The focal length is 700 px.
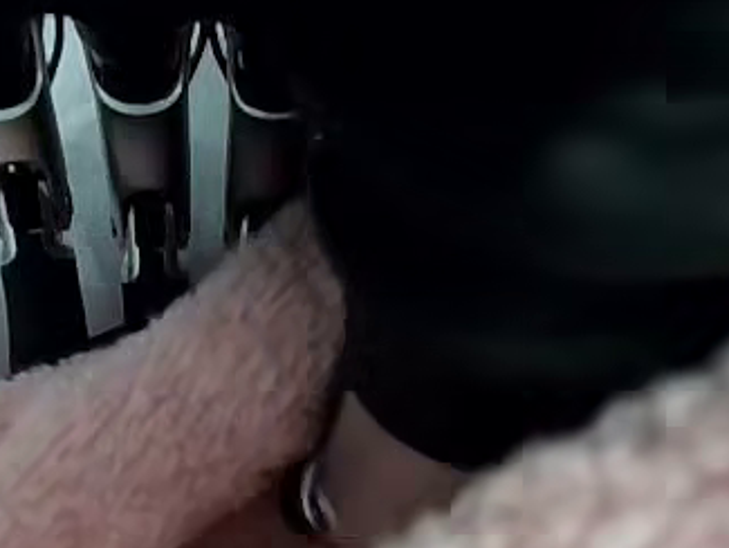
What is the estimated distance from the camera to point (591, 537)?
0.247 feet

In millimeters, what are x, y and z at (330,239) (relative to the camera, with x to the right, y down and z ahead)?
(-4, -4, 86)

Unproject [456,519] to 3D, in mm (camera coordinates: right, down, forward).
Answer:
(11, 29, 83)

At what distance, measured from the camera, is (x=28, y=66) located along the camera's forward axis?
107mm

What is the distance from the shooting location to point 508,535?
0.257ft

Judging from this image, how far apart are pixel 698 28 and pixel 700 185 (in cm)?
1.3

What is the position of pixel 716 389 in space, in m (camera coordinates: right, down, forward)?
(0.035, 0.012, 0.078)

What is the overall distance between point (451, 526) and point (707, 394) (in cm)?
3.0

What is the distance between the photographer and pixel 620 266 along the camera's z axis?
0.073m

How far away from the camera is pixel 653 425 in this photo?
0.257 feet

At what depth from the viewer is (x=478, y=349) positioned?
0.278 feet

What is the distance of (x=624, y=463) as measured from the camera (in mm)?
78

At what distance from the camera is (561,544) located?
76 millimetres

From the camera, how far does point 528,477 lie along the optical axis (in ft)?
0.264
